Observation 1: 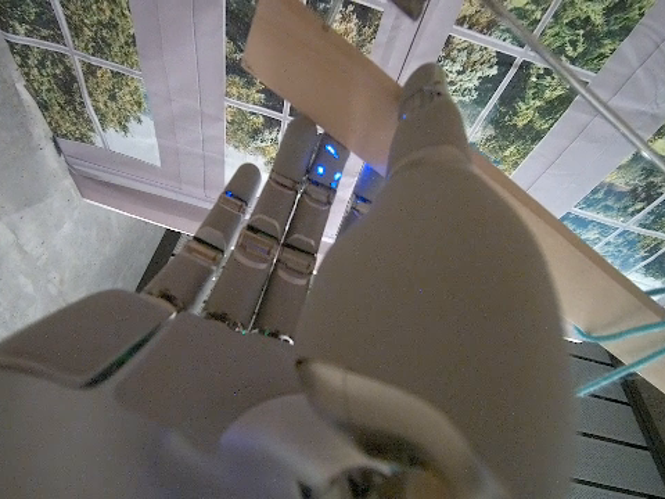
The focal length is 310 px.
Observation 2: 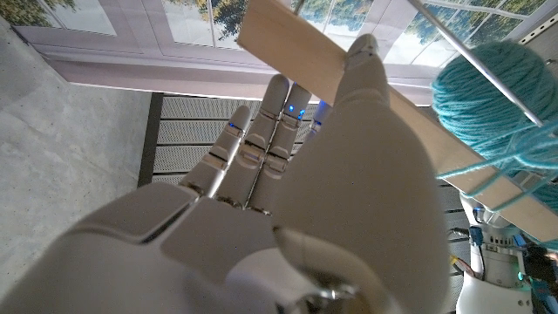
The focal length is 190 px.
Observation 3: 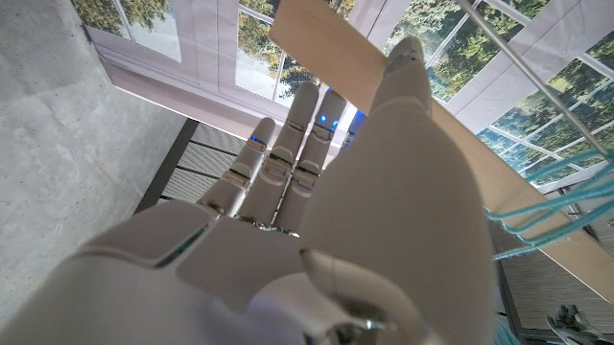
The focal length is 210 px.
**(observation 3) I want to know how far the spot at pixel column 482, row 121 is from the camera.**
0.601 metres.

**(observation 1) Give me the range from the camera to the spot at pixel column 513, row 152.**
0.595 metres.

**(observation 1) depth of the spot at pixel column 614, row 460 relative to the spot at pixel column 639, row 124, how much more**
0.989 metres.

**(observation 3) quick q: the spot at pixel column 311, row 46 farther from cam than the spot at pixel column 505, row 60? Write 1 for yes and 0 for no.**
0

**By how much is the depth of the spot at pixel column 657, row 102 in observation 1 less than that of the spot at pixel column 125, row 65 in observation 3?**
0.111 metres.

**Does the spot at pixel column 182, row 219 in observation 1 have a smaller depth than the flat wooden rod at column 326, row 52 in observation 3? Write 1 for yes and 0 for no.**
0

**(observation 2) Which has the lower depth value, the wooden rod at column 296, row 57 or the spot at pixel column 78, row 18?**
The wooden rod at column 296, row 57.

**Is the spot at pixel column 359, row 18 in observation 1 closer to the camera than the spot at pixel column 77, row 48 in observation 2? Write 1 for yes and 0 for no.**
1

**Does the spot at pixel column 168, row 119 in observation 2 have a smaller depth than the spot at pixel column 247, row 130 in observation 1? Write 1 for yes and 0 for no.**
0

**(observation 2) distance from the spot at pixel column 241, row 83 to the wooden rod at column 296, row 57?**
0.674 metres.

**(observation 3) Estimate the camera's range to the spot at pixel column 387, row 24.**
0.455 metres.

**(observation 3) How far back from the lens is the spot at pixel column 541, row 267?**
1.508 metres.

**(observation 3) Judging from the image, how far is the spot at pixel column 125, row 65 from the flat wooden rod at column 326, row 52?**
0.798 metres.

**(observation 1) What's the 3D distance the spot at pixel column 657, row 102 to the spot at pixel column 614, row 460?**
1.730 metres.

